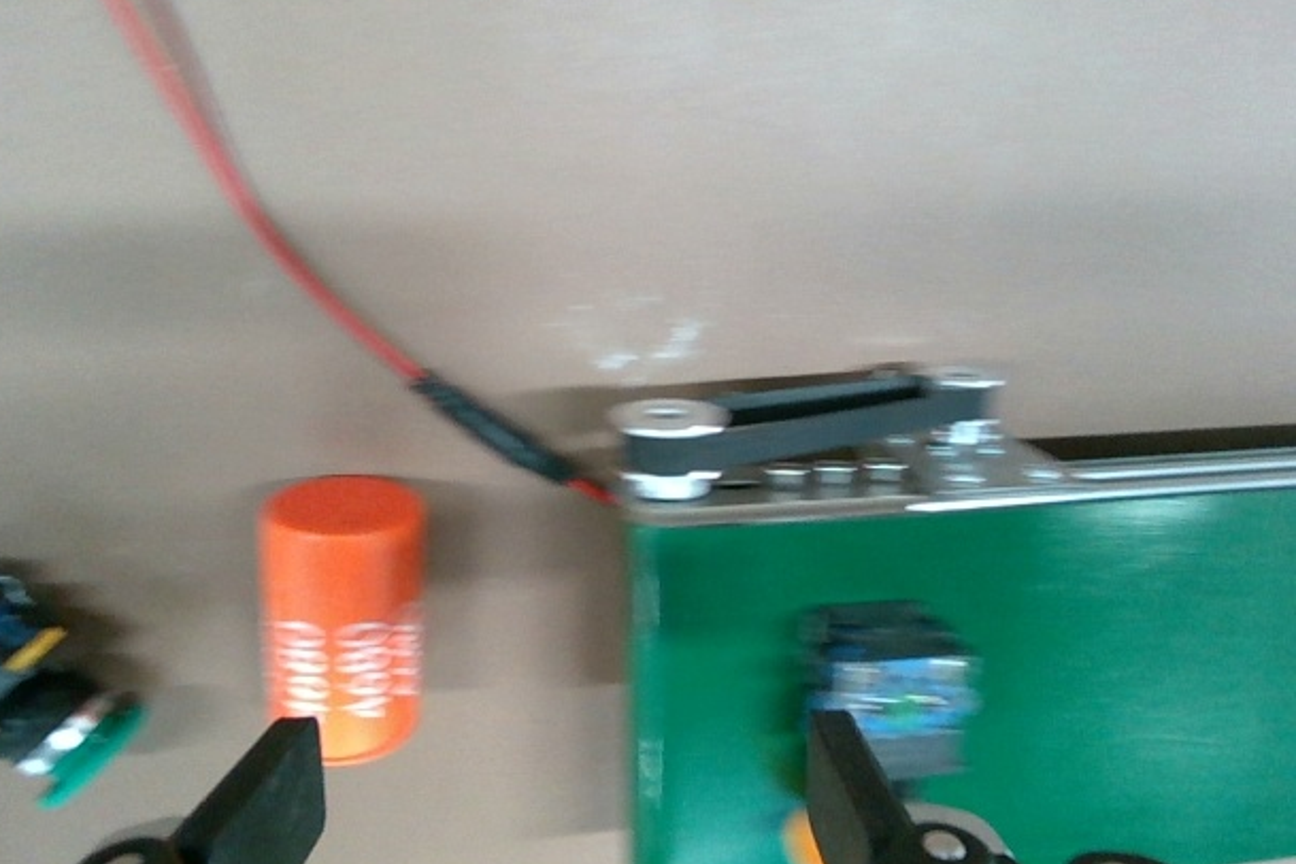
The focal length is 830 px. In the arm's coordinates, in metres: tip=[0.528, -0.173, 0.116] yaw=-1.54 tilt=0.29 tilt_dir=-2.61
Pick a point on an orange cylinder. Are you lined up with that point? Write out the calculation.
Orange cylinder: at (341, 620)
Spot straight below the gripper: (537, 479)
Offset right in the picture ≈ -0.061 m
Offset up in the picture ≈ -0.022 m
Picture right, in the arm's axes = (cos(yaw), sin(yaw)) = (cos(-1.54), sin(-1.54)) = (0.031, -1.000)
Picture up, in the arm's axes = (-sin(yaw), cos(yaw)) = (1.000, 0.031)
Move = offset right × picture right + offset up × picture up = -0.061 × (0.031, -1.000) + (-0.022) × (1.000, 0.031) = (-0.024, 0.060) m
Target = tip + move = (0.528, -0.173) + (-0.024, 0.060) = (0.504, -0.113) m
Distance to move = √((-0.024)² + 0.060²) = 0.065 m
Lined up (within 0.02 m)? 0.065 ≥ 0.02, so no
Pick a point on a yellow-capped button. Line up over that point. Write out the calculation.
Yellow-capped button: at (888, 675)
Spot straight below the gripper: (537, 479)
Offset right in the picture ≈ 0.095 m
Offset up in the picture ≈ -0.038 m
Picture right, in the arm's axes = (cos(yaw), sin(yaw)) = (cos(-1.54), sin(-1.54)) = (0.031, -1.000)
Picture up, in the arm's axes = (-sin(yaw), cos(yaw)) = (1.000, 0.031)
Move = offset right × picture right + offset up × picture up = 0.095 × (0.031, -1.000) + (-0.038) × (1.000, 0.031) = (-0.035, -0.096) m
Target = tip + move = (0.528, -0.173) + (-0.035, -0.096) = (0.493, -0.269) m
Distance to move = √((-0.035)² + (-0.096)²) = 0.102 m
Already lined up (within 0.02 m)? 0.102 ≥ 0.02, so no
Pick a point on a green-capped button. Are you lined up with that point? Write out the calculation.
Green-capped button: at (30, 696)
Spot straight below the gripper: (537, 479)
Offset right in the picture ≈ -0.164 m
Offset up in the picture ≈ -0.052 m
Picture right, in the arm's axes = (cos(yaw), sin(yaw)) = (cos(-1.54), sin(-1.54)) = (0.031, -1.000)
Picture up, in the arm's axes = (-sin(yaw), cos(yaw)) = (1.000, 0.031)
Move = offset right × picture right + offset up × picture up = -0.164 × (0.031, -1.000) + (-0.052) × (1.000, 0.031) = (-0.057, 0.162) m
Target = tip + move = (0.528, -0.173) + (-0.057, 0.162) = (0.471, -0.011) m
Distance to move = √((-0.057)² + 0.162²) = 0.172 m
Lined up (within 0.02 m)? 0.172 ≥ 0.02, so no
